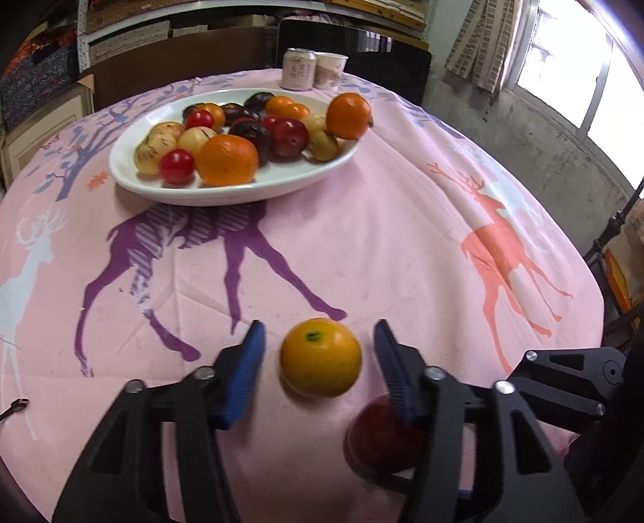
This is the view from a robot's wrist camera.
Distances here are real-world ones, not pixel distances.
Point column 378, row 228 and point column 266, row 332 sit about 11.6 cm from each other.
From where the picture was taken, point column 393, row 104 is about 38.0 cm away.
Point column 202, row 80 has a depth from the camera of 40.9 cm.
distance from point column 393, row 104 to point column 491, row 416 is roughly 48.6 cm
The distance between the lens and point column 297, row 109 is 22.9 cm.
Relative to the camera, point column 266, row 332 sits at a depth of 12.8 cm.
